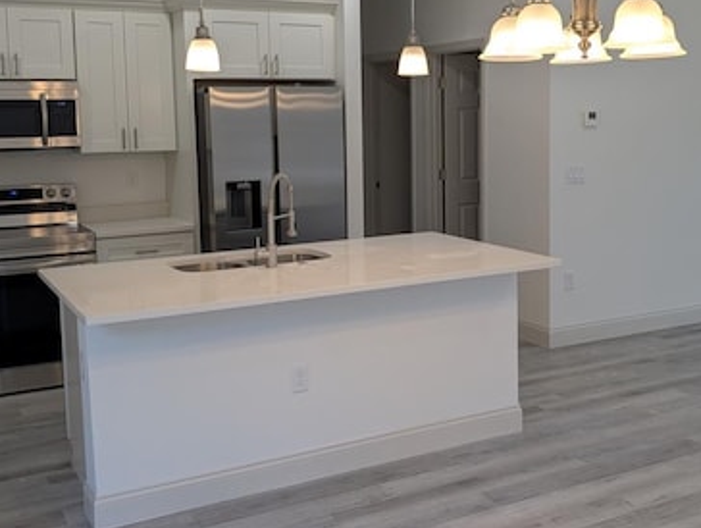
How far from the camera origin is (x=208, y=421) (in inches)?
134

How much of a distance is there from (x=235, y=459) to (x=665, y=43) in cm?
231

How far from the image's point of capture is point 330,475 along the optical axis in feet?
12.0

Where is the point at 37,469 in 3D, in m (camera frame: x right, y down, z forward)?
(-1.39, 0.91, 3.81)

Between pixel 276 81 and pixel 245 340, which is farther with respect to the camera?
pixel 276 81

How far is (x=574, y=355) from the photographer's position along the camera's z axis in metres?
5.28

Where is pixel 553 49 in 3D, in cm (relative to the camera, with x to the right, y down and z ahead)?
(60, -63, 234)

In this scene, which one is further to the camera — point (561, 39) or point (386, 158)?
point (386, 158)

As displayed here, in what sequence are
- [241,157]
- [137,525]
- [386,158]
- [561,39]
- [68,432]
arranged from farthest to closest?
[386,158] > [241,157] > [68,432] > [137,525] > [561,39]

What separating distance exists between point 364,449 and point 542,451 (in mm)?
832

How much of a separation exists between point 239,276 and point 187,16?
220 cm

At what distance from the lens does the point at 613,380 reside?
15.7ft

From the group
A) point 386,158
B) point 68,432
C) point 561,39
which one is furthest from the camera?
point 386,158

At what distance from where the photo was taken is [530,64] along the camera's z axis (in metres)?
5.18

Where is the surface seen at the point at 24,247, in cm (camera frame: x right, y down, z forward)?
(-186, -10, 477)

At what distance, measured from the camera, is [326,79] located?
5.40 m

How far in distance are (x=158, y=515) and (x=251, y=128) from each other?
2491 mm

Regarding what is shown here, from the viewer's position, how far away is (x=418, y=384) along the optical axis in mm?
3824

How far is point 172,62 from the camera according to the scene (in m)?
5.25

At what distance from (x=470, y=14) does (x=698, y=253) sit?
241cm

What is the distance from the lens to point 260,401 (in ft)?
11.5

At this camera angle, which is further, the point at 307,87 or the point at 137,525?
the point at 307,87

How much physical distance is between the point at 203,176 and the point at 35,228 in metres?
1.05
